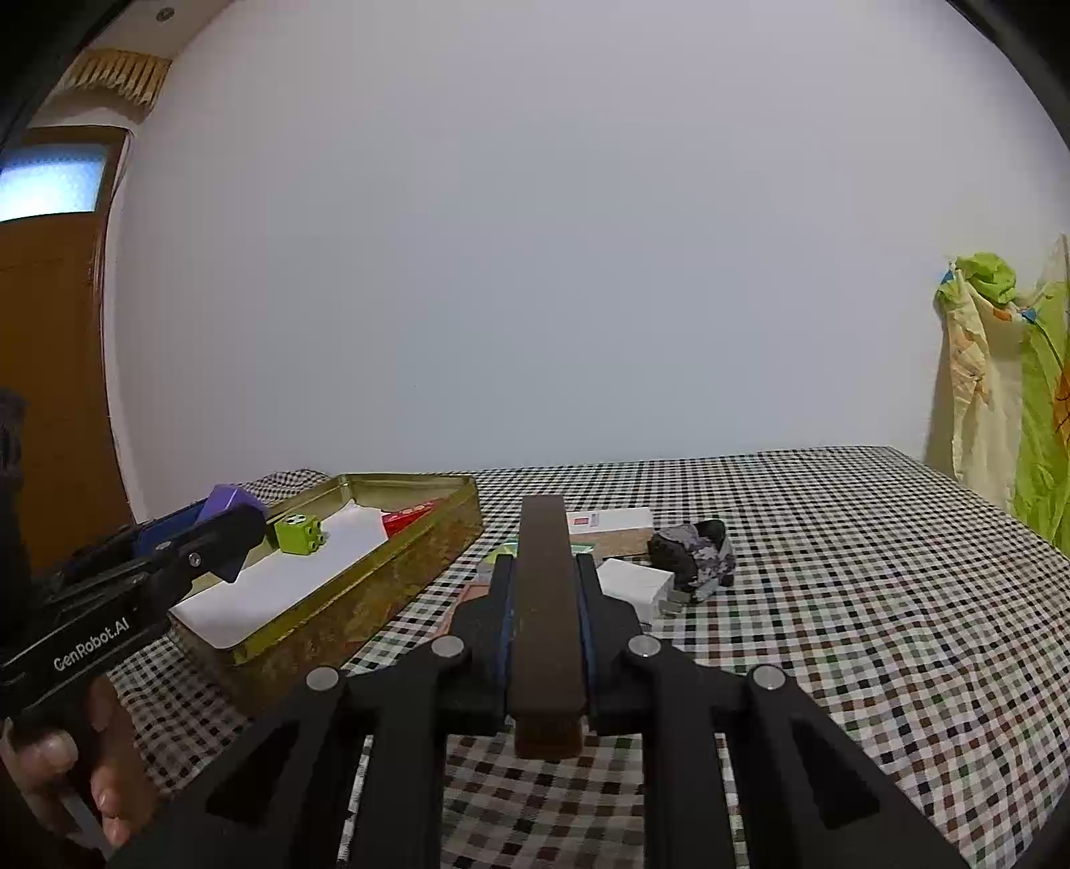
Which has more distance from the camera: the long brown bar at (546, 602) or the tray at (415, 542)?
I'd go with the tray.
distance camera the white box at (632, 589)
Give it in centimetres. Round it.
Depth: 22 cm.
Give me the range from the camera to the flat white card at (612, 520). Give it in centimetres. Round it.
The camera is 30 cm from the flat white card at (612, 520).
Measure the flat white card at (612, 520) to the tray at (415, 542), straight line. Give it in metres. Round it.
Roughly 0.14 m.
